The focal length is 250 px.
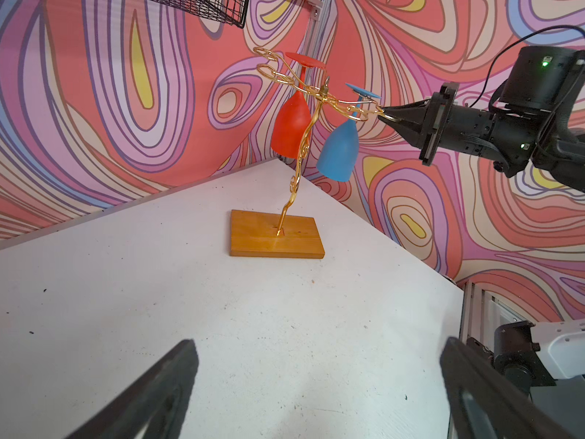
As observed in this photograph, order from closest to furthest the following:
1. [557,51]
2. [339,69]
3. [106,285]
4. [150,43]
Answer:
[557,51]
[106,285]
[150,43]
[339,69]

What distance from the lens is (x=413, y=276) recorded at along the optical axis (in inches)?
24.63

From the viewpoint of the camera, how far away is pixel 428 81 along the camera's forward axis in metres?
0.574

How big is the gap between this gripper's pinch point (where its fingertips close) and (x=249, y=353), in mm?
347

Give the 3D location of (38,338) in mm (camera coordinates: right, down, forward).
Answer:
(-329, 145, 356)

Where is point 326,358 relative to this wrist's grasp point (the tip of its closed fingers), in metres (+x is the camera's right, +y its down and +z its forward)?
(0.052, 0.174, 0.327)

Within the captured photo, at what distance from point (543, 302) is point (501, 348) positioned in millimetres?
372

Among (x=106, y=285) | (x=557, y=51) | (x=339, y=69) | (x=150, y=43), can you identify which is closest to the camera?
(x=557, y=51)

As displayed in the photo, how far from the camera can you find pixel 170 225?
54.5 centimetres

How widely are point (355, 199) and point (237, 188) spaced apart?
38.5 cm

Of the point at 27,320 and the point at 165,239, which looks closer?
the point at 27,320

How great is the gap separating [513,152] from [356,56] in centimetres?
51.9

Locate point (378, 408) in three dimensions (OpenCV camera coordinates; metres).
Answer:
(0.139, 0.282, 0.384)

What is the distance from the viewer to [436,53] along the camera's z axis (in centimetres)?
54.6

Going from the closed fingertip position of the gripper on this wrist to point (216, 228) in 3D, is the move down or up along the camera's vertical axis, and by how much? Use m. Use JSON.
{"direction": "up", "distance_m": 0.032}

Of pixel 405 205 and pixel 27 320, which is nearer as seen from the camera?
pixel 27 320

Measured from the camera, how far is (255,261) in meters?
0.531

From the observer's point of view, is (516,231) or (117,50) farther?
(516,231)

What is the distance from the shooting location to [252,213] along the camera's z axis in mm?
606

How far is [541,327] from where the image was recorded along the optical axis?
1.175 ft

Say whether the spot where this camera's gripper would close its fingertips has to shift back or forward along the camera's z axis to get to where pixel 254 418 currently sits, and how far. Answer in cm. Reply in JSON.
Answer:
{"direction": "forward", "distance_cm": 24.8}

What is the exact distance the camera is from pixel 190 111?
0.587 m

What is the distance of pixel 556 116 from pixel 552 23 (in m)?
0.342

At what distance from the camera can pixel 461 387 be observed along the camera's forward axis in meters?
0.079

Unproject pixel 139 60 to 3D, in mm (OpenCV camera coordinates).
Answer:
(-273, -268, 465)

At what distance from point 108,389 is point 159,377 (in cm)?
35.3

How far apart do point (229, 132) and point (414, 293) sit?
2.079 feet
